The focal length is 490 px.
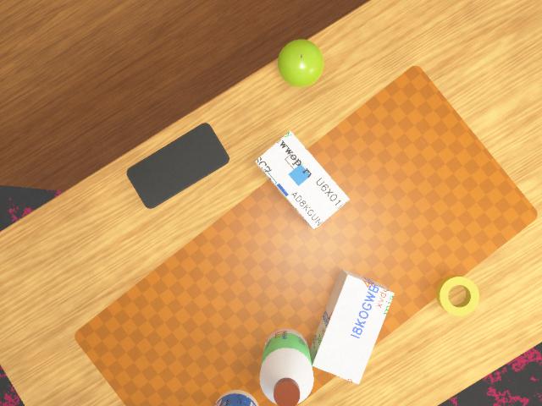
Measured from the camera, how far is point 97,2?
66.9 cm

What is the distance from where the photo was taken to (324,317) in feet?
2.299

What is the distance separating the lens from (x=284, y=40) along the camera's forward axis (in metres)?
1.265

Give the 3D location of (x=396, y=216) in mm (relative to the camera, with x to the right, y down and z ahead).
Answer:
(185, 19, 724)

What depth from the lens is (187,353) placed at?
729 millimetres

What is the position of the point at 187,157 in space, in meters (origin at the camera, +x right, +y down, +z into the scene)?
(-0.123, -0.067, 0.726)

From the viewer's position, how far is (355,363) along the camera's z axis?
649mm

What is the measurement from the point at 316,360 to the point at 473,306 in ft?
0.791

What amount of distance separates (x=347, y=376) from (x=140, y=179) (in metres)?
0.402

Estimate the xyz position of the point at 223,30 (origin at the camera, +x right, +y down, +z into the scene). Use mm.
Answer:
(-96, -347, 988)

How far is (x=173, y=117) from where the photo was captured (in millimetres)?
1334

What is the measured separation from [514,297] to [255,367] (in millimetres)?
392

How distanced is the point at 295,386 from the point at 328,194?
241mm

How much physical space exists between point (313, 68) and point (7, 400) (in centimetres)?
147.3

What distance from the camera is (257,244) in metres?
0.729

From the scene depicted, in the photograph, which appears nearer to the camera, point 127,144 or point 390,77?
point 390,77

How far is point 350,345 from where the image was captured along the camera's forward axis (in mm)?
650

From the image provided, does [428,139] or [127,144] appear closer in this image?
[428,139]

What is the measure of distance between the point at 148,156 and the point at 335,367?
1.310 ft

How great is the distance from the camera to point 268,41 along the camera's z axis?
1.206 m

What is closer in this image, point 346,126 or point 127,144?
point 346,126
